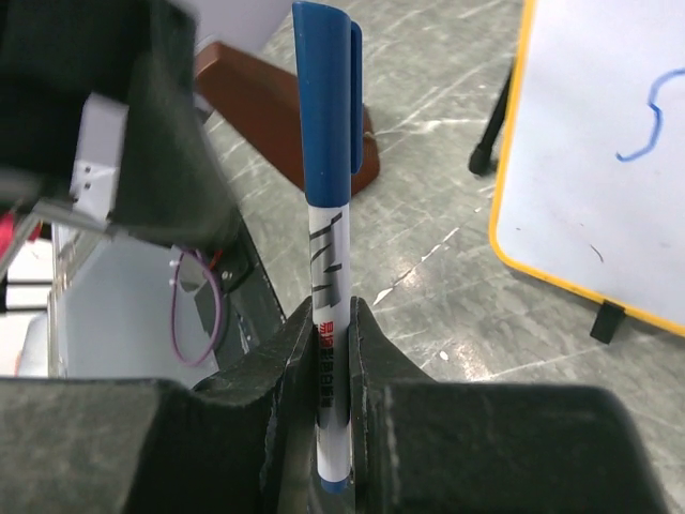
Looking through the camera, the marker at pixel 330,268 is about 10.2 cm away.
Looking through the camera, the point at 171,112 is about 14.4 cm away.
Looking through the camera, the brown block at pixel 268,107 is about 36.4 cm away.
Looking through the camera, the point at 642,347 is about 27.9 cm away.
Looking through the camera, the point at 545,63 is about 26.3 cm away.
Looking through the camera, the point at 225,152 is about 67.1 cm away.
